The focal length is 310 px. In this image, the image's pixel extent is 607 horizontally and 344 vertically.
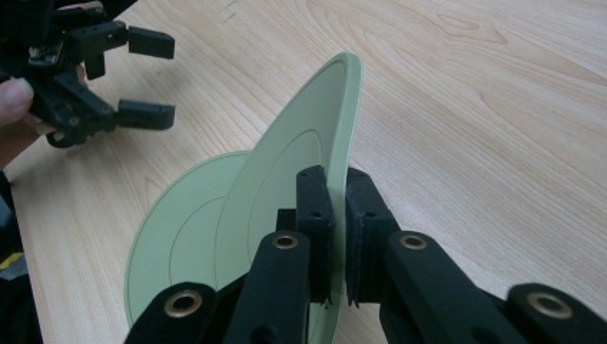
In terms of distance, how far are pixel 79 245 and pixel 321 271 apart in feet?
0.901

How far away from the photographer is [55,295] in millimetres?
251

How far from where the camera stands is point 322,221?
0.076 m

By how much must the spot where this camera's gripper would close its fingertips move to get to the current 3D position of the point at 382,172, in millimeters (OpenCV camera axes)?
(47, -6, 104)

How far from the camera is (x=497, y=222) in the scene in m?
0.182

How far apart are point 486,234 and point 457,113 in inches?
3.40

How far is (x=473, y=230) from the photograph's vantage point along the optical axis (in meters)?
0.184

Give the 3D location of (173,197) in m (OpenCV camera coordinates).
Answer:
(-0.101, 0.020, 0.243)

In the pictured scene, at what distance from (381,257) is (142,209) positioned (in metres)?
0.243

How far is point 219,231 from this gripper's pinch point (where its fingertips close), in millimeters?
132

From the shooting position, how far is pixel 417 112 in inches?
9.00

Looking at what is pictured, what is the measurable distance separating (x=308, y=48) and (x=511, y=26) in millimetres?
164

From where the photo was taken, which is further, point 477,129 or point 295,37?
point 295,37

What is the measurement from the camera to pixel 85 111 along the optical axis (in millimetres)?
219

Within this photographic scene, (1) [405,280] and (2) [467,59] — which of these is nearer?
(1) [405,280]

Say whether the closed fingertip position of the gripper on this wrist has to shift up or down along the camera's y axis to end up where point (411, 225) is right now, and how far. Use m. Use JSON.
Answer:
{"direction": "down", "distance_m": 0.027}

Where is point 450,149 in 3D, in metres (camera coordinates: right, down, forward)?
(0.099, -0.015, 0.210)

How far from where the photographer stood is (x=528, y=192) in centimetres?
18.4

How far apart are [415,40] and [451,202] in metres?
0.143

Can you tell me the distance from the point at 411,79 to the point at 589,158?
0.399ft

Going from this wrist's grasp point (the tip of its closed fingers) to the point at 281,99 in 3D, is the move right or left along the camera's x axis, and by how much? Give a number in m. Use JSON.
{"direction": "left", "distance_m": 0.028}

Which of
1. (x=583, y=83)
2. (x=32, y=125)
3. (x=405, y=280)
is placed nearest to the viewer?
(x=405, y=280)

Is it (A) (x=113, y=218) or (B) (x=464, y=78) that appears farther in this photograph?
(A) (x=113, y=218)

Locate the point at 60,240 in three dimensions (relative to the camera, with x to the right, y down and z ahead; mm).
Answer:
(-216, 61, 275)

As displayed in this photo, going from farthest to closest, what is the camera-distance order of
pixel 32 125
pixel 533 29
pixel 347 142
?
pixel 32 125 → pixel 533 29 → pixel 347 142

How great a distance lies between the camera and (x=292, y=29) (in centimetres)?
30.7

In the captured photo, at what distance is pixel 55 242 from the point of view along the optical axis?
10.87 inches
